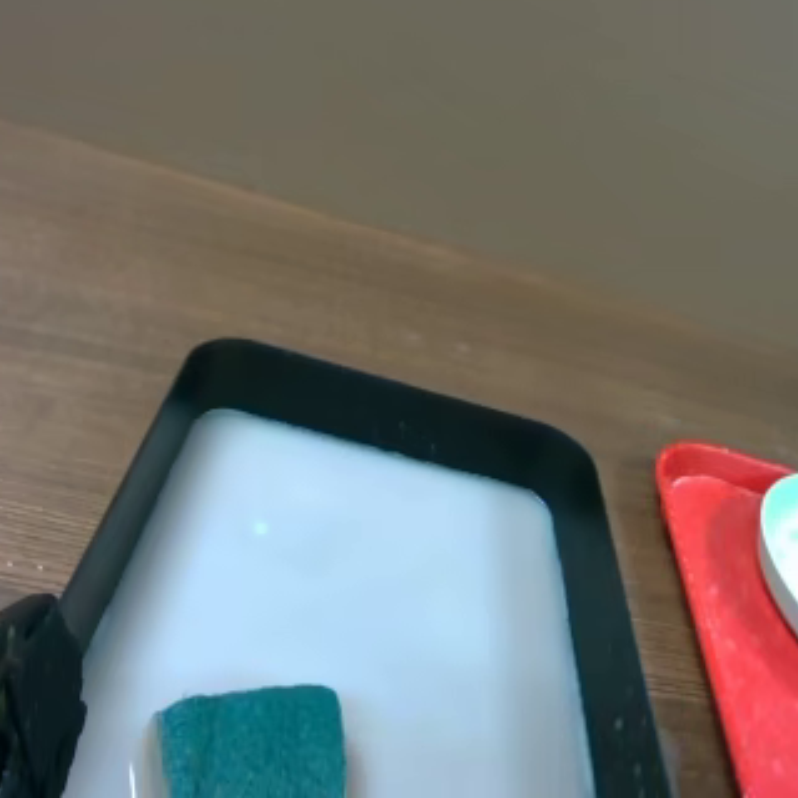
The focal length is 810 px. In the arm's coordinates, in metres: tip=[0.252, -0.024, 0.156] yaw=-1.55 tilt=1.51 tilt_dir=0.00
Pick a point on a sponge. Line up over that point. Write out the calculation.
Sponge: at (253, 744)
Going straight down, the gripper lands: below the image
Gap right in the image ≈ -0.016 m
Gap up in the image ≈ 0.066 m
Image right, in the arm's axes = (cos(yaw), sin(yaw)) = (cos(-1.55), sin(-1.55)) = (0.021, -1.000)
Image up, in the arm's axes = (-sin(yaw), cos(yaw)) = (1.000, 0.021)
Move = gap right × image right + gap up × image up = -0.016 × (0.021, -1.000) + 0.066 × (1.000, 0.021) = (0.066, 0.017) m
New position = tip + move = (0.252, -0.024) + (0.066, 0.017) = (0.318, -0.007) m
Length of the move = √(0.066² + 0.017²) = 0.068 m
Lined up before moving (within 0.02 m)? 0.068 ≥ 0.02, so no
